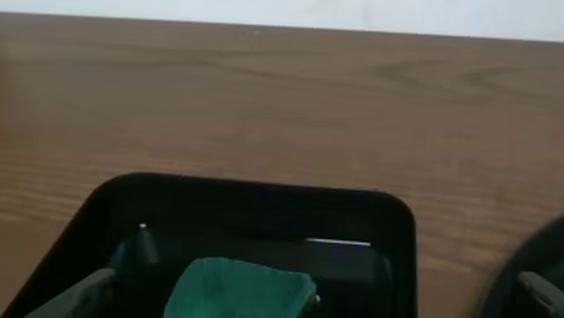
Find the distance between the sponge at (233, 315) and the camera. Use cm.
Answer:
25.7 cm
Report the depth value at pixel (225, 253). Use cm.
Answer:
33.1 cm
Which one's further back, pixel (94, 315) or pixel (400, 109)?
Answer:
pixel (400, 109)
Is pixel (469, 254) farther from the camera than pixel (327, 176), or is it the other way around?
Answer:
pixel (327, 176)
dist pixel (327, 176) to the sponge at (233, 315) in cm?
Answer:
15.7 cm
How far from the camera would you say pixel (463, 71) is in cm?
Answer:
51.4 cm
